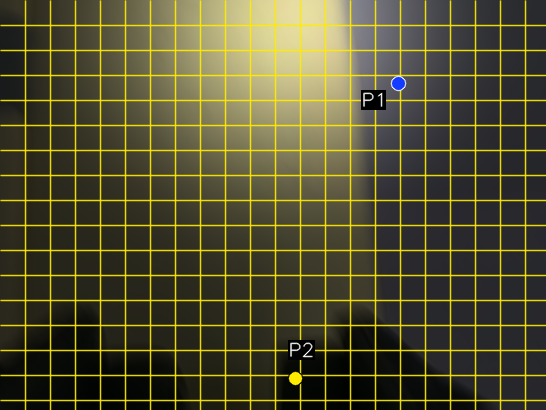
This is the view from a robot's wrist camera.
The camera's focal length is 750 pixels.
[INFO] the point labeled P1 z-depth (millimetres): 816
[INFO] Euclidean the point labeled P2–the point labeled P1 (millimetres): 710
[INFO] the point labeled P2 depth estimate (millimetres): 136
